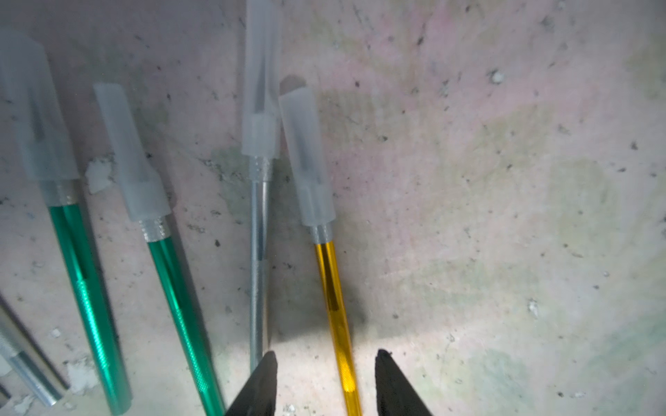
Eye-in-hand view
please estimate depth for the spot at pixel x=292, y=143
(in cm) Reply in plain English. Answer: It's 8.1 centimeters away.
please estimate depth for the gold knife near x=334, y=309
(in cm) Reply in plain English. Answer: It's 9.4 centimeters away.
please estimate depth for the spot at pixel x=49, y=247
(in cm) Reply in plain English. Answer: It's 9.0 centimeters away.
please estimate depth for the spot at pixel x=479, y=190
(in cm) Reply in plain English. Answer: It's 8.7 centimeters away.
please estimate depth for the spot at pixel x=288, y=289
(in cm) Reply in plain English. Answer: It's 9.5 centimeters away.
please estimate depth for the spot at pixel x=377, y=15
(in cm) Reply in plain English. Answer: It's 7.2 centimeters away.
The spot at pixel x=70, y=209 is how far from the camera in cm? Reply in plain English. Answer: It's 8.4 centimeters away.
